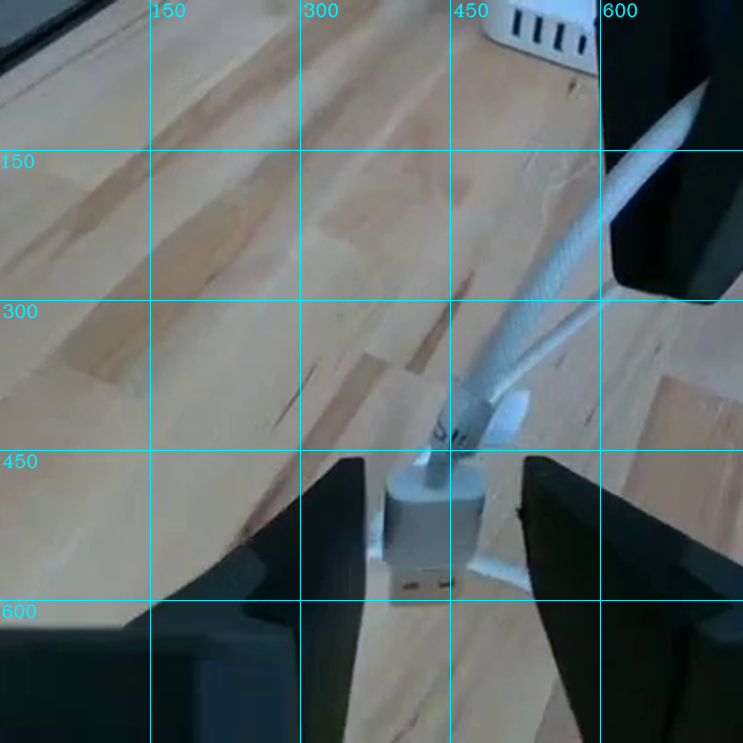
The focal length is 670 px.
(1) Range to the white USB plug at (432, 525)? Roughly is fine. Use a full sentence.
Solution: The estimated depth of the white USB plug at (432, 525) from the camera is 4 inches.
